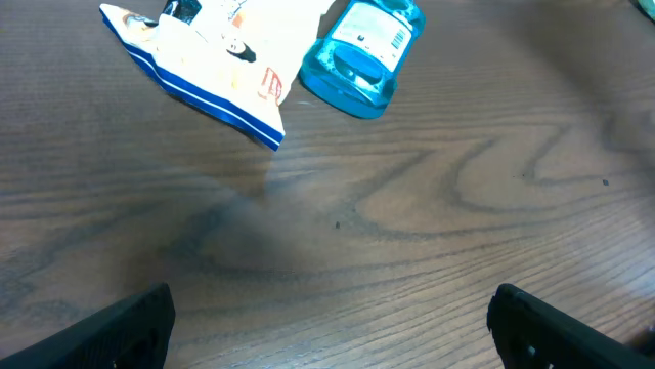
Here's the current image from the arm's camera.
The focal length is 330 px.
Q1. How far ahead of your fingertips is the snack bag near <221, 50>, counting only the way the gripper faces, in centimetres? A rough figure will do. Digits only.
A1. 15

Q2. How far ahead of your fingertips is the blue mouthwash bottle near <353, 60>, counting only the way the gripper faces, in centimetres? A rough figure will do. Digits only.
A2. 21

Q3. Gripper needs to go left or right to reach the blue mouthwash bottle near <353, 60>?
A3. right

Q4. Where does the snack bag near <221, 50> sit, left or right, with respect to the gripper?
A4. left

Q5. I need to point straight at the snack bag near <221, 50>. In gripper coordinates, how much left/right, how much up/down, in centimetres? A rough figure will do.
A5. left: 7 / up: 6

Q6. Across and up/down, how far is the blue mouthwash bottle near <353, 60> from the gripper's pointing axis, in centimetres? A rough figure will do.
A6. right: 2 / up: 5

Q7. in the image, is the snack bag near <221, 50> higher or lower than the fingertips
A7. higher

